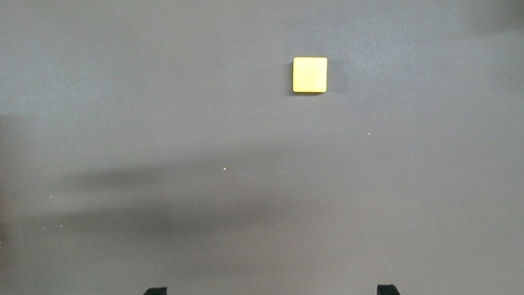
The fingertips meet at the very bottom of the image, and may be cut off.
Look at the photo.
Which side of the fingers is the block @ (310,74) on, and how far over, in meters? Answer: Close to 0.035 meters right.
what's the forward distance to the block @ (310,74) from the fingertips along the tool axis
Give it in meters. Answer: 0.380 meters ahead.
